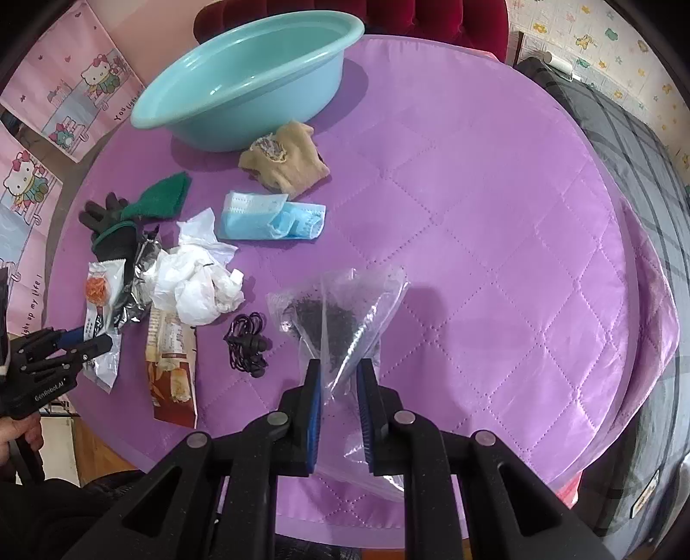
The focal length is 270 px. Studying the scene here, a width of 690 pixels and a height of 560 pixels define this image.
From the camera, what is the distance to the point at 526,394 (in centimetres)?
14.1

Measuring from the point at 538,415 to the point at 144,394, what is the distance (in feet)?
1.075

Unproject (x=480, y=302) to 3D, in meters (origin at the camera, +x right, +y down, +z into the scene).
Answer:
(0.095, 0.002, 0.162)

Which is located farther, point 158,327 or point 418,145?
point 418,145

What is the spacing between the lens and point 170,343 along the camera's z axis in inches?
6.73

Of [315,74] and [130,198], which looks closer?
[315,74]

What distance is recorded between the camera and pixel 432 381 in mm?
156

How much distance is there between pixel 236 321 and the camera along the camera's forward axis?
0.183 m

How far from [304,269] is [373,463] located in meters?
0.147

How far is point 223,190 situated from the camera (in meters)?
0.228

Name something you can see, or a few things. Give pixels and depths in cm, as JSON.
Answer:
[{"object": "quilted purple tablecloth", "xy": [474, 215], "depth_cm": 17.8}]

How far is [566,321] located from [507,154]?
16.1 cm

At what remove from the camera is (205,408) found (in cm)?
17.7

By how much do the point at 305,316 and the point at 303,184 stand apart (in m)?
0.114

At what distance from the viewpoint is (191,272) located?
0.519 ft

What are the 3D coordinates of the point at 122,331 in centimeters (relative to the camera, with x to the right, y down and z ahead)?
(-22.6, 3.4, 20.6)

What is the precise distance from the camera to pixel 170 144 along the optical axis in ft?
0.880

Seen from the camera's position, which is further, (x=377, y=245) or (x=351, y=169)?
(x=351, y=169)
